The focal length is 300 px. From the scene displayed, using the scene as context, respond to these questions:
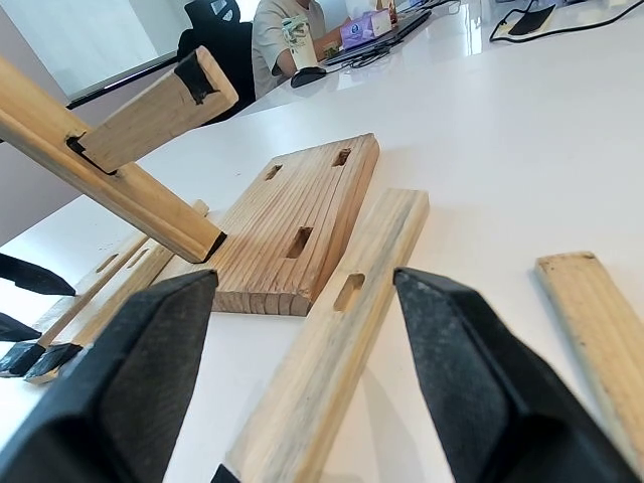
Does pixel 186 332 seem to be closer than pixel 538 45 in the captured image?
Yes

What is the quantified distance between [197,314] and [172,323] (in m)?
0.014

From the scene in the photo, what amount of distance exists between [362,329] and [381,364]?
2.2 centimetres

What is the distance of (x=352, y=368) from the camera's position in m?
0.137

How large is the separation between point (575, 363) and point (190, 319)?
144 mm

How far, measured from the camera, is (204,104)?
0.156m

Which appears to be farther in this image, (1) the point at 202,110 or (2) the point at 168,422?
(1) the point at 202,110

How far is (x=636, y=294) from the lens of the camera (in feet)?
0.439

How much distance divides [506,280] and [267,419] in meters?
0.137

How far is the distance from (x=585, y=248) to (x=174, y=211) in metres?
0.260

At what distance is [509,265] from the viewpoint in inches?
6.59

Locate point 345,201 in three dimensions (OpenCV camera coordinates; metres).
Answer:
(0.022, -0.044, 0.234)

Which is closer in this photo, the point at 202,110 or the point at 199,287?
the point at 199,287

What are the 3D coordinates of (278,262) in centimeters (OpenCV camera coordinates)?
(-2.6, 0.2, 20.4)

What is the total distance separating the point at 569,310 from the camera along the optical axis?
126mm

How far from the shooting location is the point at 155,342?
0.065 m

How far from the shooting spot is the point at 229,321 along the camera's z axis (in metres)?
0.210

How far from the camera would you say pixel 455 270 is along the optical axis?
0.178 metres

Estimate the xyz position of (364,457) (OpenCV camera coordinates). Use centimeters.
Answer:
(1.9, 7.9, 12.1)

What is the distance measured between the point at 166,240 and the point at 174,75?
119mm

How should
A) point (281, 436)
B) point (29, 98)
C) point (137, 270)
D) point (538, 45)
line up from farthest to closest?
point (538, 45), point (137, 270), point (29, 98), point (281, 436)

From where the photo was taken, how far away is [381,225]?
197 mm

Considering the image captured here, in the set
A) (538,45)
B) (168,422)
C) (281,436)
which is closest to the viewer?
(168,422)
